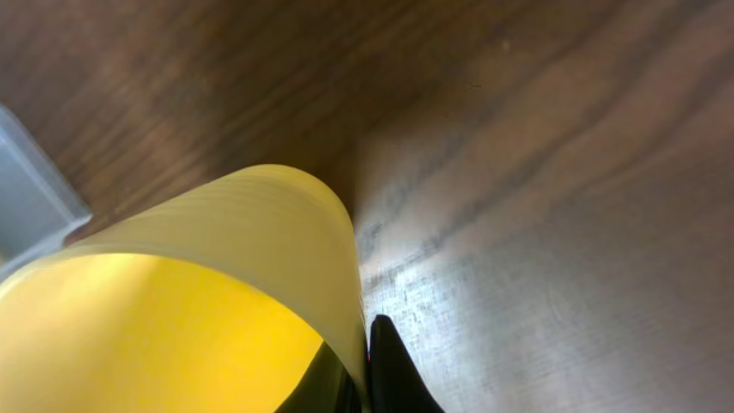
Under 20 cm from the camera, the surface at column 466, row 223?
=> Yes
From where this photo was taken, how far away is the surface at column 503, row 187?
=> Roughly 14.2 cm
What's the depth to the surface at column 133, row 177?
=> Roughly 16.2 cm
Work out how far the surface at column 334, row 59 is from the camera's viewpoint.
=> Roughly 13.5 cm
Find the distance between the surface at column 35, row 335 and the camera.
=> Roughly 9.1 cm
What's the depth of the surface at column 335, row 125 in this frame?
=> Roughly 14.3 cm
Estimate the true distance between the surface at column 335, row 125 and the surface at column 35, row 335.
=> Roughly 10.5 cm
